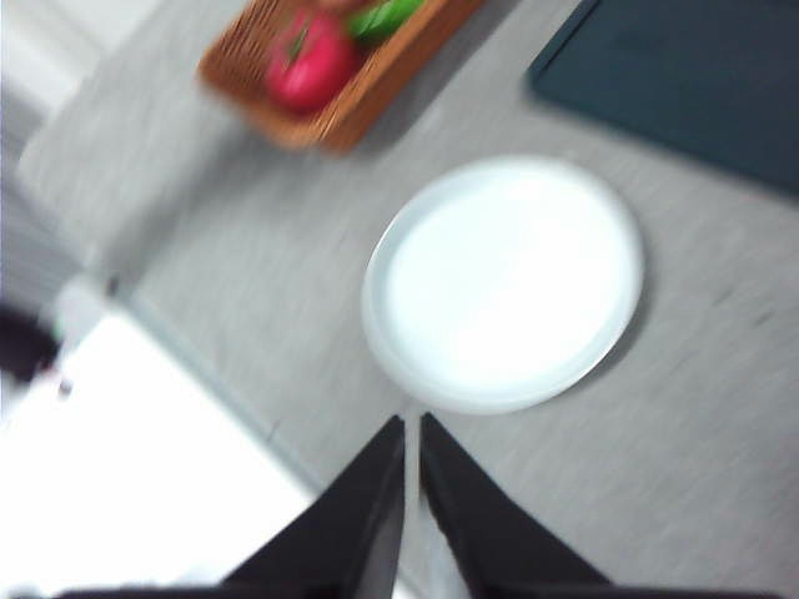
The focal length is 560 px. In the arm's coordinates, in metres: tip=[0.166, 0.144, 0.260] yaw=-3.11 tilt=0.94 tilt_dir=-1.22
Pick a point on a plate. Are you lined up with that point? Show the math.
Plate: at (503, 280)
Going straight down, the gripper lands at: (571, 540)
Gap right in the picture ≈ -0.023 m
Gap up in the picture ≈ 0.167 m
Picture right, in the arm's axes = (cos(yaw), sin(yaw)) = (cos(-3.11), sin(-3.11)) = (-1.000, -0.032)
Picture up, in the arm's axes = (-sin(yaw), cos(yaw)) = (0.032, -1.000)
Move = gap right · picture right + gap up · picture up = -0.023 · (-1.000, -0.032) + 0.167 · (0.032, -1.000) = (0.028, -0.166) m
Goal = tip + move = (0.166, 0.144) + (0.028, -0.166) = (0.194, -0.022) m
Length of the move = √(0.028² + (-0.166)²) = 0.168 m
Lined up (within 0.02 m)? 0.168 ≥ 0.02, so no
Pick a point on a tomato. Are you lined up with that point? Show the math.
Tomato: at (315, 59)
Going straight down, the gripper lands at: (571, 540)
Gap right in the picture ≈ -0.156 m
Gap up in the picture ≈ 0.379 m
Picture right, in the arm's axes = (cos(yaw), sin(yaw)) = (cos(-3.11), sin(-3.11)) = (-1.000, -0.032)
Picture up, in the arm's axes = (-sin(yaw), cos(yaw)) = (0.032, -1.000)
Move = gap right · picture right + gap up · picture up = -0.156 · (-1.000, -0.032) + 0.379 · (0.032, -1.000) = (0.168, -0.374) m
Goal = tip + move = (0.166, 0.144) + (0.168, -0.374) = (0.334, -0.230) m
Length of the move = √(0.168² + (-0.374)²) = 0.410 m
Lined up (within 0.02 m)? 0.410 ≥ 0.02, so no
